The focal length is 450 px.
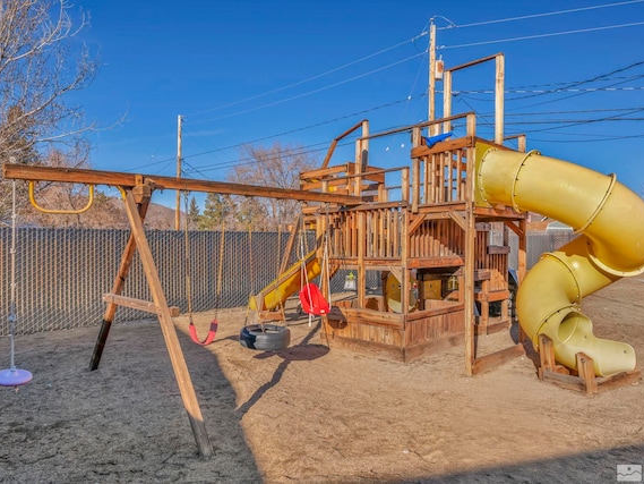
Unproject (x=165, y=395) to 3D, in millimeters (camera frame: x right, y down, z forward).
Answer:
(-2003, 1960, 5742)

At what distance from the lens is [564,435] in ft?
14.8

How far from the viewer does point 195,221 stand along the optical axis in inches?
2080

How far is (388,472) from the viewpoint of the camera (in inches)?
148

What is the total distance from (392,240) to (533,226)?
3987 cm

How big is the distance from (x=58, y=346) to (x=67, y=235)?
2.81 metres

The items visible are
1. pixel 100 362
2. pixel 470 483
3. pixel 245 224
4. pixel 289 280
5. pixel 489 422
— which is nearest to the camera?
pixel 470 483

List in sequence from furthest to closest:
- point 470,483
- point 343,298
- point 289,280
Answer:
1. point 343,298
2. point 289,280
3. point 470,483

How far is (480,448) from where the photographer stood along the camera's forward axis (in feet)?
13.8

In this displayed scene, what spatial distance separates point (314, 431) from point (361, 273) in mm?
4155

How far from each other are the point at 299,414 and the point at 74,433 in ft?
7.62

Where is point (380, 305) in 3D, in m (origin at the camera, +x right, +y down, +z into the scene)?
(1.22, 1.31, 9.26)

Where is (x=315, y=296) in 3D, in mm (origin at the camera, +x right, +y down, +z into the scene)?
(-109, 881, 7243)

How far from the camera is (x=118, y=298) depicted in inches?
234

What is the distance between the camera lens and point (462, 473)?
12.2 ft

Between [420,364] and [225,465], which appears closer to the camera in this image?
[225,465]

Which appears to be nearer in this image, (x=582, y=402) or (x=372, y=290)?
(x=582, y=402)

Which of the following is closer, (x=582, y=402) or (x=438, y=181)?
(x=582, y=402)

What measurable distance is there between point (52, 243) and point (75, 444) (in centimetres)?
688

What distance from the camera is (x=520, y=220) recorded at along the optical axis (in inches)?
333

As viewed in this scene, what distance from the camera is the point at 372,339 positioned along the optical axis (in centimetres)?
807

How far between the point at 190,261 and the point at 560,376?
30.5ft

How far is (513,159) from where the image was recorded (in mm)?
6306
